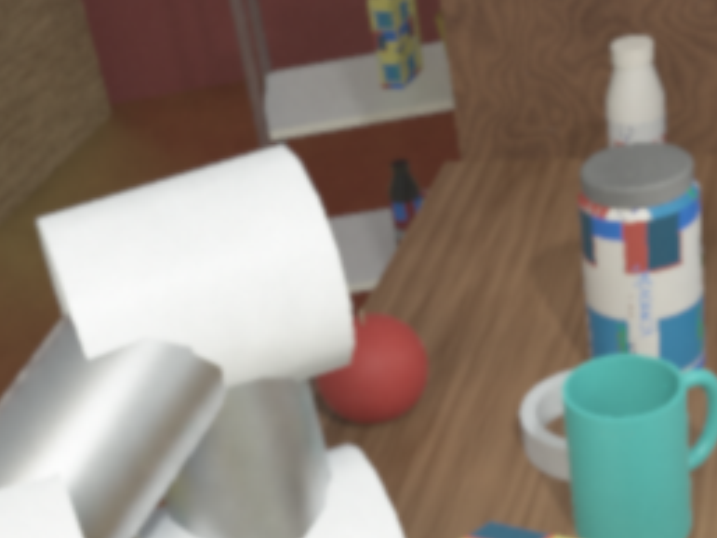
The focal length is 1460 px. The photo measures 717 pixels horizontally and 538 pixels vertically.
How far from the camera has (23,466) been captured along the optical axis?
576mm

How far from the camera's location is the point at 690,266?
3.032 feet

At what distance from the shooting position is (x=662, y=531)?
81.3cm

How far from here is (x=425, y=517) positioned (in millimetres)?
884

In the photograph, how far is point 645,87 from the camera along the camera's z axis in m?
1.13

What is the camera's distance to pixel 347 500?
0.68 metres

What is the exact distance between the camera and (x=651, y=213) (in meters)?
0.90

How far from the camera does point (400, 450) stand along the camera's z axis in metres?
0.95
